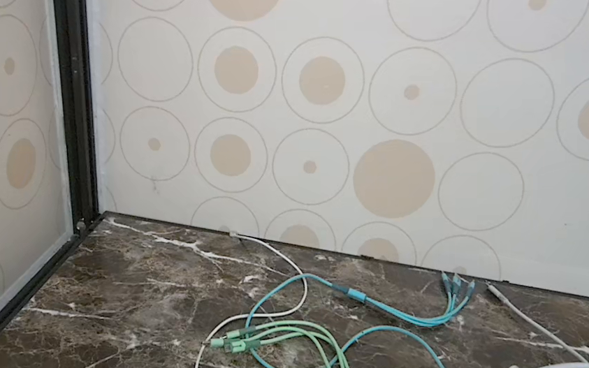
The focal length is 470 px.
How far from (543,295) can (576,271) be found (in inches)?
3.23

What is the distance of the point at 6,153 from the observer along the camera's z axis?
20.15 inches

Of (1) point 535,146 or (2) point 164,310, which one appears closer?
(2) point 164,310

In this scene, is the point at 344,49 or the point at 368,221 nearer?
the point at 344,49

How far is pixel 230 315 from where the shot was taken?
50.9cm

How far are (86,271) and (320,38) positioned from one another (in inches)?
15.23

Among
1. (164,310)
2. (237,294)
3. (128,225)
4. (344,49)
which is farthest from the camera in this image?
(128,225)

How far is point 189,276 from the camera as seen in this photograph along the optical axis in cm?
55.8

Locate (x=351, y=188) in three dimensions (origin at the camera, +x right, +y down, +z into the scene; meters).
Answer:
(0.074, 0.005, 0.656)

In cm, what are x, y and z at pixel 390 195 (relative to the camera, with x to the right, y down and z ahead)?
(12.6, 1.5, 65.6)

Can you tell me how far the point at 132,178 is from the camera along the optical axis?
672 millimetres

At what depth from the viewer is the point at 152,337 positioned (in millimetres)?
464

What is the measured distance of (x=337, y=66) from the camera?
23.43 inches

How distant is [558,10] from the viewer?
55.2 centimetres

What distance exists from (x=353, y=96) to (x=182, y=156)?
0.816ft

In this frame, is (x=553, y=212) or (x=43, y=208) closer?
(x=43, y=208)

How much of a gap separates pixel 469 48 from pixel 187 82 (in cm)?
35.2

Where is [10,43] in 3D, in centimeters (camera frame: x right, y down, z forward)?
(-32.0, -14.7, 49.2)

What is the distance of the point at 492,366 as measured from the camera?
1.651 ft

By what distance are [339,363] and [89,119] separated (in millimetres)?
440

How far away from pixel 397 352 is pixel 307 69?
0.326 m

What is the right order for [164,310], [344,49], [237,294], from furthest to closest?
1. [344,49]
2. [237,294]
3. [164,310]

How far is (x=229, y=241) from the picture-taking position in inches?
24.90
